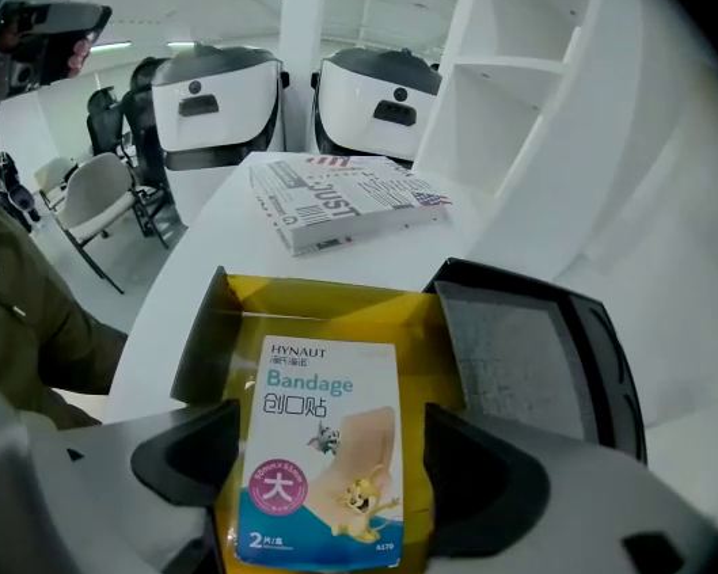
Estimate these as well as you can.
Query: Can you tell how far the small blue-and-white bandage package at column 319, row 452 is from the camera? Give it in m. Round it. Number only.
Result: 0.09
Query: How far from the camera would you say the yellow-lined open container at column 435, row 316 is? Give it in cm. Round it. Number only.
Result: 16
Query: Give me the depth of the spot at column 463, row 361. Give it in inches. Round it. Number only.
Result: 4
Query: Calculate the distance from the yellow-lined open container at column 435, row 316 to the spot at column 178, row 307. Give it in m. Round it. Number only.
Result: 0.21
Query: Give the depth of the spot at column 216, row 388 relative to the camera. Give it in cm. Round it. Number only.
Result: 10
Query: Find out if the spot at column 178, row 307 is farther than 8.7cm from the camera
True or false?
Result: true
